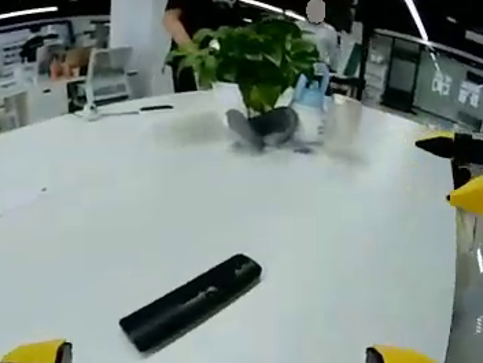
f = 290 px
Measure the width of the black remote @ [191, 301] from the image.
3.9 cm.
closer one? the big white table @ [181, 206] / the potted plant @ [253, 68]
The big white table.
